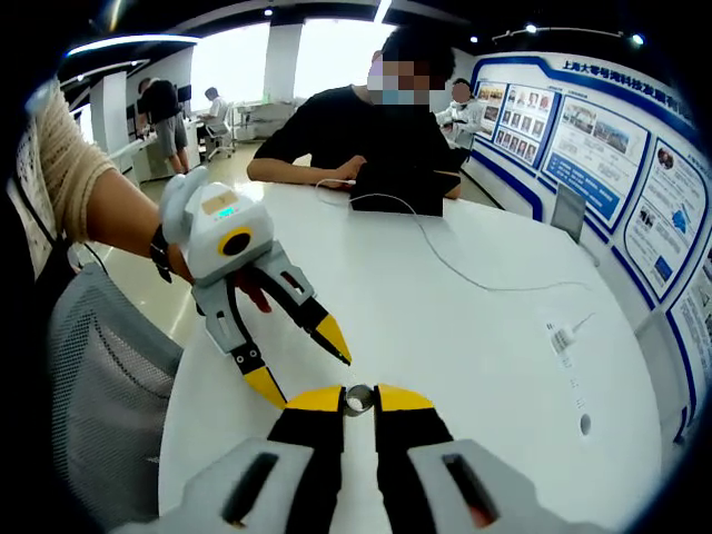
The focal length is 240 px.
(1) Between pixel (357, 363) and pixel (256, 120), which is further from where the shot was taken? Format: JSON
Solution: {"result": "pixel (256, 120)"}
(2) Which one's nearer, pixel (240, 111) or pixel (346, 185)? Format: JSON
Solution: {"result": "pixel (346, 185)"}
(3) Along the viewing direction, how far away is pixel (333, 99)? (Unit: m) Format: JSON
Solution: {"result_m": 0.520}
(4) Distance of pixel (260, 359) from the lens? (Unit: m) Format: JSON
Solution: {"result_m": 0.166}
